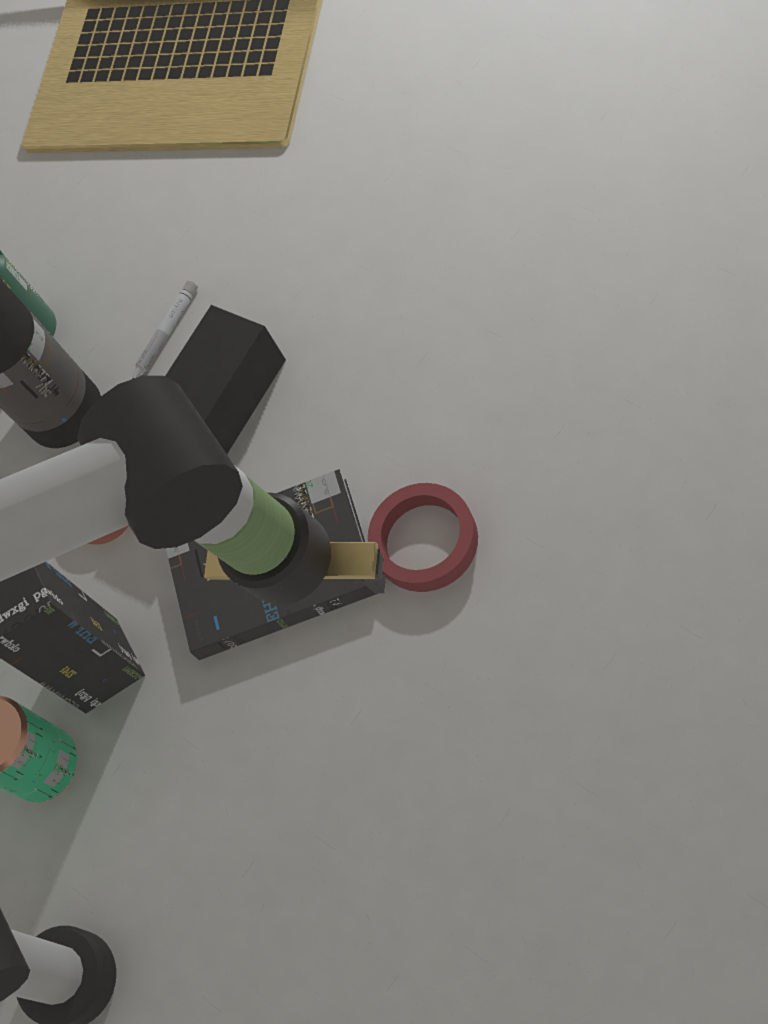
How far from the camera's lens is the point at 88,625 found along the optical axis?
1302mm

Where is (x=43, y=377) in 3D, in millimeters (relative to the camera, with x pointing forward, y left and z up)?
(1435, 336, 133)

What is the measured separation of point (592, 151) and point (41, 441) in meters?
0.650

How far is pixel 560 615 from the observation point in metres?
1.319

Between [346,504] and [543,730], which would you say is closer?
[543,730]

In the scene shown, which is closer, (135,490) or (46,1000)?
(135,490)

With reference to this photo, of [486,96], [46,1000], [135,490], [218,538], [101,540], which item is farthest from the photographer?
[486,96]

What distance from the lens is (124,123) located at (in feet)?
5.523

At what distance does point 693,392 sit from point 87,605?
0.601 metres

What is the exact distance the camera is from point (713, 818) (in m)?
1.213

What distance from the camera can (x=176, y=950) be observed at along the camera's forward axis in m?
1.283

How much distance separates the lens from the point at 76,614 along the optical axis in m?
1.284

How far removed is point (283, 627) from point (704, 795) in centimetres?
41.7

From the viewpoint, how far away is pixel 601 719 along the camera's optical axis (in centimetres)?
127.1

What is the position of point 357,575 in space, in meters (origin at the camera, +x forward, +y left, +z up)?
(0.932, 0.017, -0.041)

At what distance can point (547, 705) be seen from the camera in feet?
4.227

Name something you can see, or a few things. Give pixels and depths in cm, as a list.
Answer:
- marker (165, 328): 154.8 cm
- box (64, 638): 127.6 cm

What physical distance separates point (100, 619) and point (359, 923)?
0.369 metres
